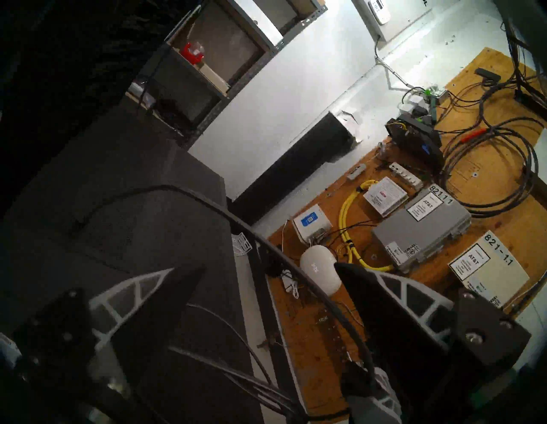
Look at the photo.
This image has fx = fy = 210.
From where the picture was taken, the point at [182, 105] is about 1.34 m away.
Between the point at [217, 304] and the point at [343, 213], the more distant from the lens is the point at [343, 213].
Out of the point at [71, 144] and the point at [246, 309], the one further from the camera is the point at [246, 309].
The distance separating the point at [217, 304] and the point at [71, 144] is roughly 0.32 m.
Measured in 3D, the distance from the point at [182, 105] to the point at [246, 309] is 1.42 m.
